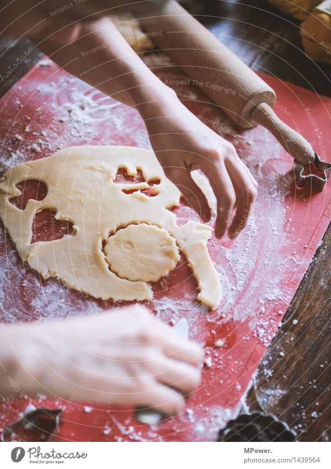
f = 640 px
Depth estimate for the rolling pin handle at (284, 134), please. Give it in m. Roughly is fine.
0.66 m
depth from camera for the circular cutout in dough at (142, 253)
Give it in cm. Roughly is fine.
62 cm
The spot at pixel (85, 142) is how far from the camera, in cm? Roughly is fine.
69 cm
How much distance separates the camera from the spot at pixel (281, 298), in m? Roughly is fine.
0.61 m
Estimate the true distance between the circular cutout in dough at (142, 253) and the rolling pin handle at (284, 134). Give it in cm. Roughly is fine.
19 cm
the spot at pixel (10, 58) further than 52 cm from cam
Yes
